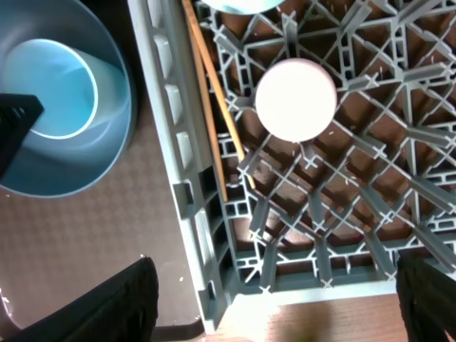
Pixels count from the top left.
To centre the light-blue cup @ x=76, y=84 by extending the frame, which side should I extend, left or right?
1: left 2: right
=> 1
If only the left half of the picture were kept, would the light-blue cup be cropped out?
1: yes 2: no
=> 2
